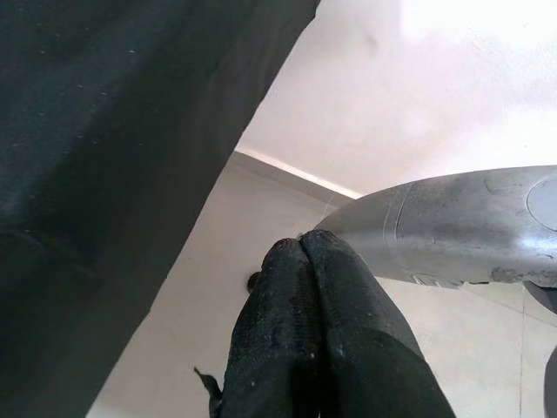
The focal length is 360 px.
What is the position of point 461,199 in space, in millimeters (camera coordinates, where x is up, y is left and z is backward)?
(7, -134, -266)

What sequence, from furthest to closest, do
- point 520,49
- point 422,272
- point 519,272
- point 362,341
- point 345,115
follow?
point 345,115, point 520,49, point 422,272, point 519,272, point 362,341

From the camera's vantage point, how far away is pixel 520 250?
0.22 metres

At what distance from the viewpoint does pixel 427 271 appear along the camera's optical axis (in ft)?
1.01

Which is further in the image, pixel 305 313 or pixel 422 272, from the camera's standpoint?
pixel 422 272

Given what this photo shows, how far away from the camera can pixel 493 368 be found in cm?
86.5

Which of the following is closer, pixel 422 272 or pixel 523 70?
pixel 422 272

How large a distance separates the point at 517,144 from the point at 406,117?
0.635ft

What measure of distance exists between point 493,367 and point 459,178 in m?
0.81

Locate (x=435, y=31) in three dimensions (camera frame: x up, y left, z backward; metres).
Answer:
(0.238, -0.206, -0.478)

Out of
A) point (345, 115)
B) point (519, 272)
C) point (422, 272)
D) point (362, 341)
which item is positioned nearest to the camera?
point (362, 341)

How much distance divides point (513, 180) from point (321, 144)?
556 millimetres

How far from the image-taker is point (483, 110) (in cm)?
57.0

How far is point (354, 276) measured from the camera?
0.234 ft

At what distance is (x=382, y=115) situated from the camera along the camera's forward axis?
64.1 cm

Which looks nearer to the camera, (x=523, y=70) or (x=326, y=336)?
(x=326, y=336)

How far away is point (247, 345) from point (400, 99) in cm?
60.8

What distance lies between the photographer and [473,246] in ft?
0.83

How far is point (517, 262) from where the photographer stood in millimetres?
226

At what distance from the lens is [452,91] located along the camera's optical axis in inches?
21.79

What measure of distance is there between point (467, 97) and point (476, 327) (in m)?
0.62

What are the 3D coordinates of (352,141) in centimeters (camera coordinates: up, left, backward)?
(13.8, -14.6, -73.4)

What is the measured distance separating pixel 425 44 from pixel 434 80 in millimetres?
67
